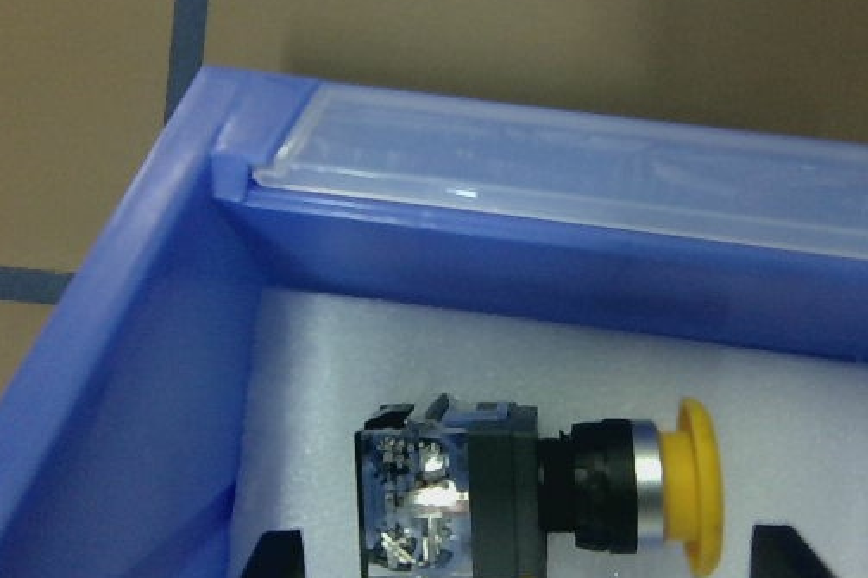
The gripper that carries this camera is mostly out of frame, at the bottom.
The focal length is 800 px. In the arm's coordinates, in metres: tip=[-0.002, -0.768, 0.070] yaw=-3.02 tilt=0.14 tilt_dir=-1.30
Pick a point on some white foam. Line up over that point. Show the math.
White foam: at (829, 444)
Where the gripper would land: (520, 538)
Gap right in the picture: about 0.079 m
Gap up in the picture: about 0.012 m
Picture right, in the arm's axes = (cos(yaw), sin(yaw)) = (cos(-3.02), sin(-3.02)) = (-0.993, -0.121)
Picture up, in the arm's axes = (-sin(yaw), cos(yaw)) = (0.121, -0.993)
Move = gap right * picture right + gap up * picture up = 0.079 * (-0.993, -0.121) + 0.012 * (0.121, -0.993) = (-0.077, -0.021) m
New position = tip + move = (-0.002, -0.768) + (-0.077, -0.021) = (-0.079, -0.789) m
Length of the move = sqrt((-0.077)^2 + (-0.021)^2) = 0.080 m
Lined up already (within 0.02 m)? 0.080 >= 0.02, so no
